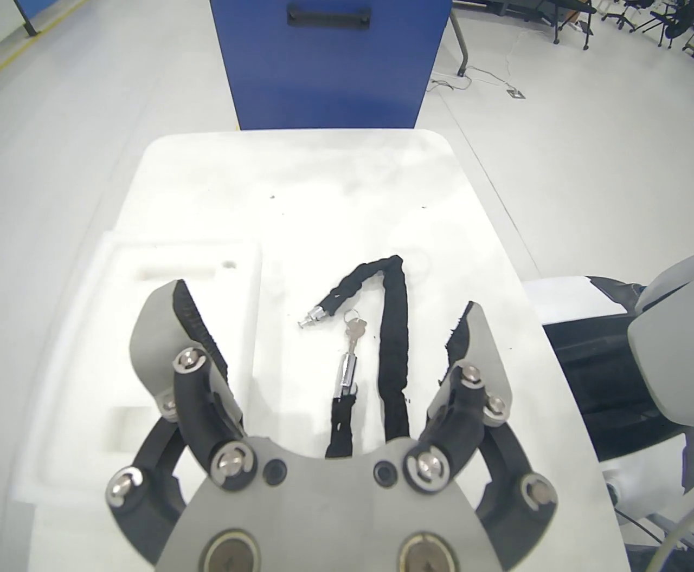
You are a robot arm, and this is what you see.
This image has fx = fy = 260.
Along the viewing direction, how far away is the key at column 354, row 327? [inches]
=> 13 inches
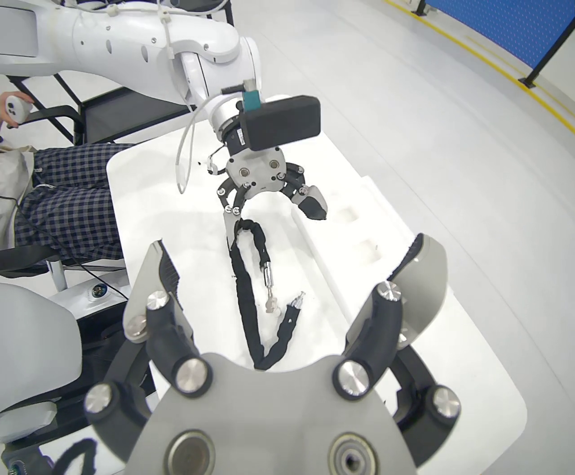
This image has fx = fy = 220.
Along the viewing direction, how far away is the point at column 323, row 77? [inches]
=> 66 inches
